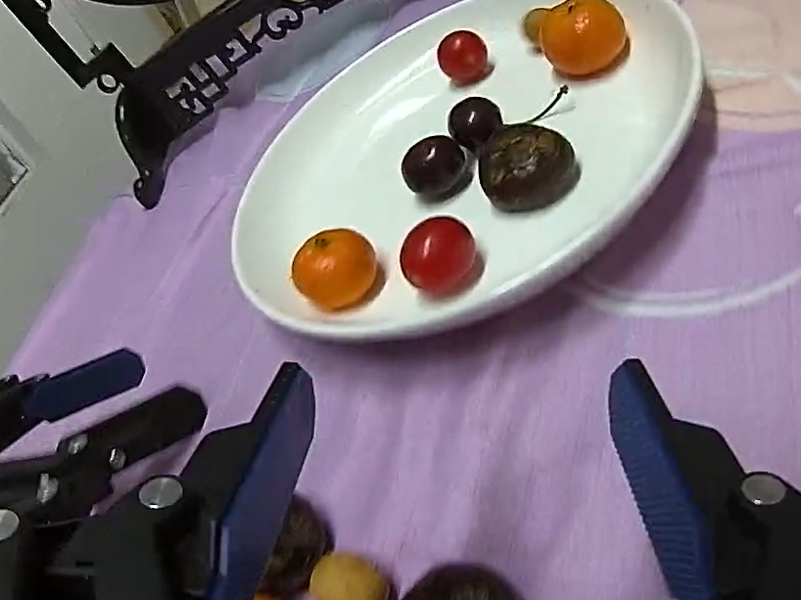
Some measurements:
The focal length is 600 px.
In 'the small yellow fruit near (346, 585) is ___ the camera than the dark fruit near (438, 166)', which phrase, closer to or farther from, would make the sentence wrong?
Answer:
Farther from.
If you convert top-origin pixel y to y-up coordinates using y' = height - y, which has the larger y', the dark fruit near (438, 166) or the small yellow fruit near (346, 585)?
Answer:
The dark fruit.
